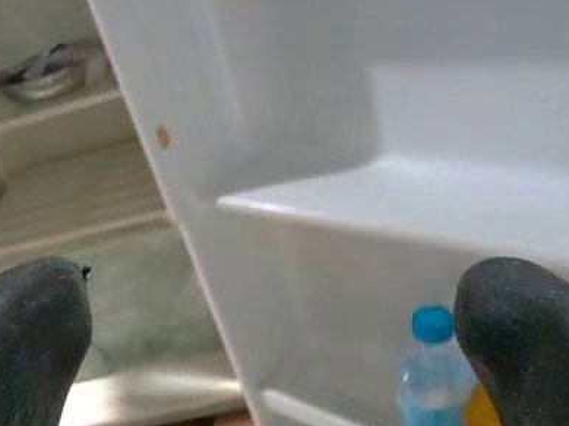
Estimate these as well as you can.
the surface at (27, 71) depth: 68.8 cm.
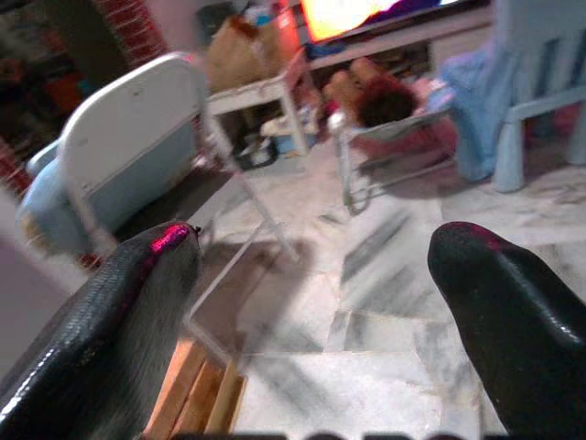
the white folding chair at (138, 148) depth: 83.2 cm.
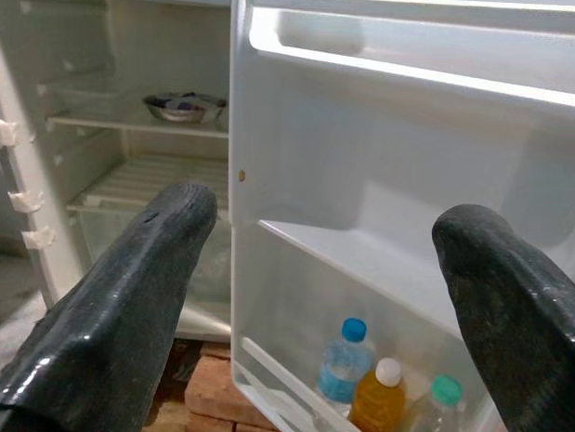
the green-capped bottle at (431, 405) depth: 42.9 cm.
